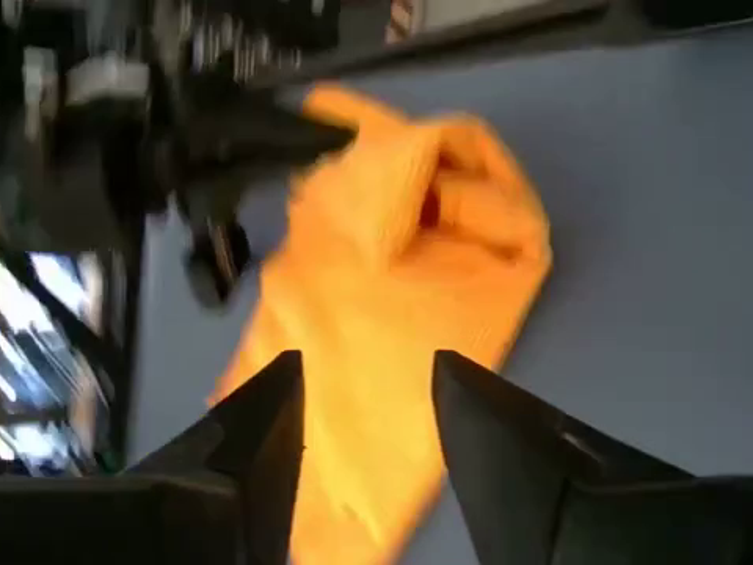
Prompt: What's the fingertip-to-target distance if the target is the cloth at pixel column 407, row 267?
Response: Something like 11.0 centimeters.

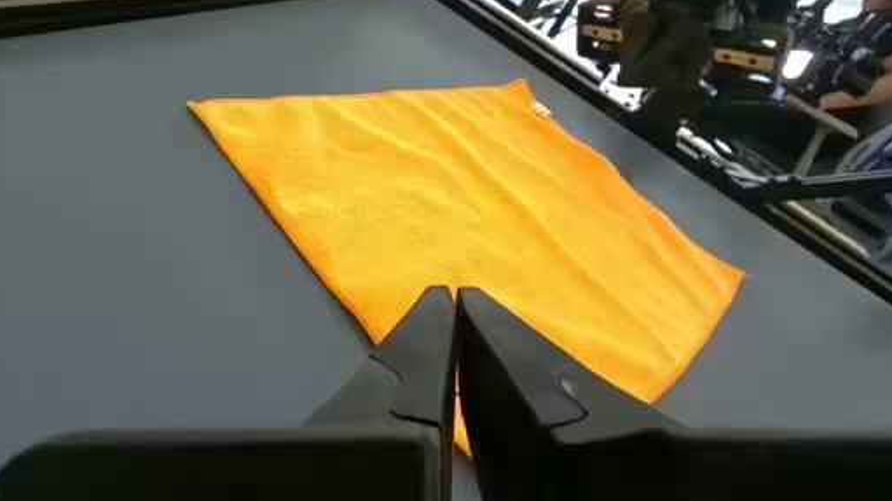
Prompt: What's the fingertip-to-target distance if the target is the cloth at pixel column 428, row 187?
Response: Something like 27.9 centimeters.

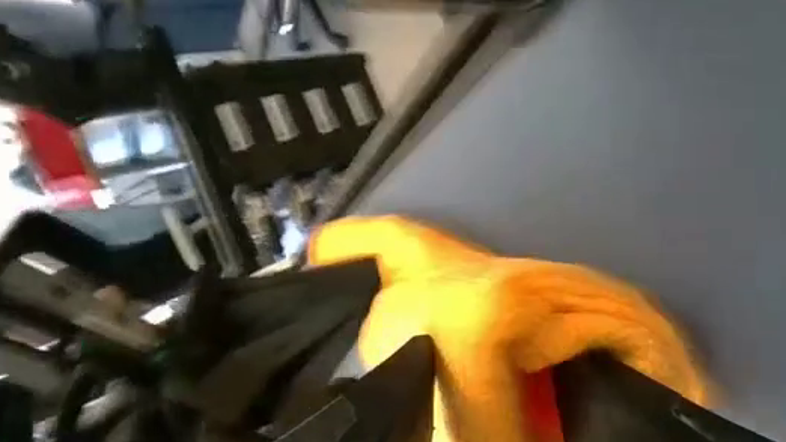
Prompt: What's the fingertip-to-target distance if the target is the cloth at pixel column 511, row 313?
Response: Something like 2.1 centimeters.

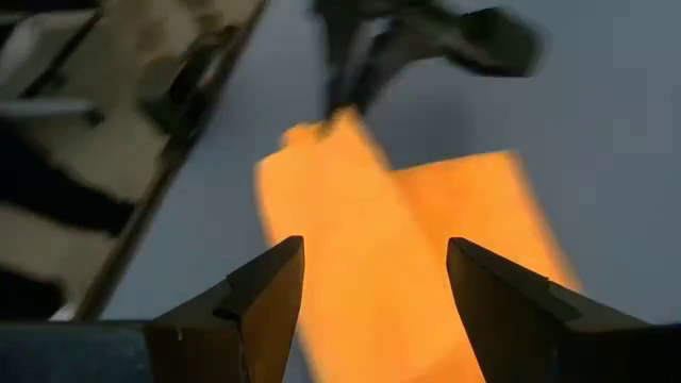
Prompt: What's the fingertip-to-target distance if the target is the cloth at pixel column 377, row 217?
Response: Something like 10.0 centimeters.

